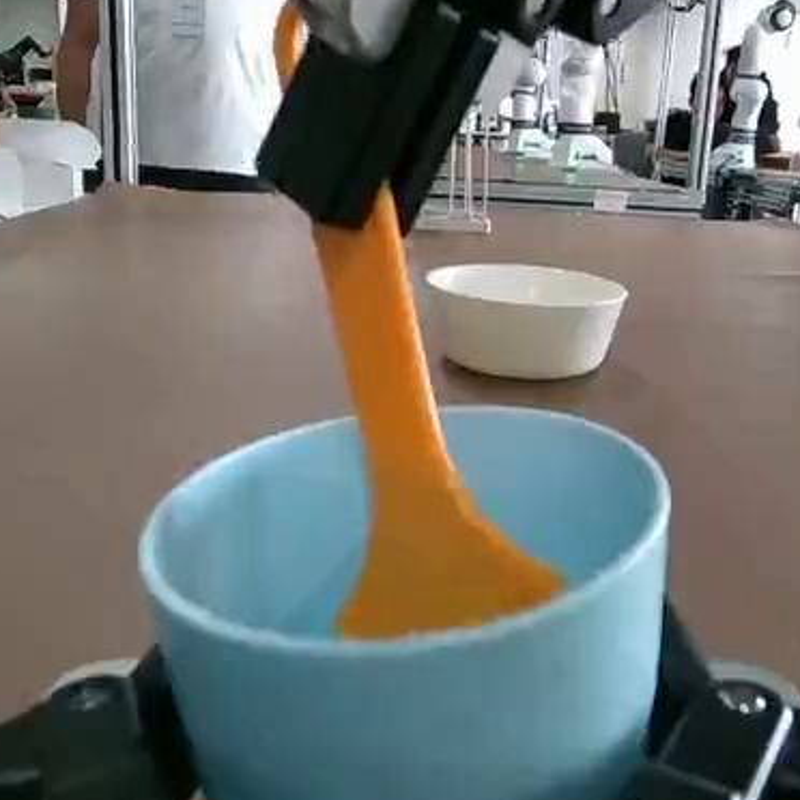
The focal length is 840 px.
**How far laterally do the gripper fingers have to travel to be aligned with the orange brush @ (398,426)?**
0.5 cm to the left

**I need to know whether the blue cup @ (407,663) is less than 20 cm from the hand's fingertips.
A) No
B) Yes**
B) Yes

**So how far away from us is the orange brush @ (398,426) in this picture?
A) 45.3 cm
B) 24.2 cm
C) 84.6 cm
D) 12.9 cm**
D) 12.9 cm

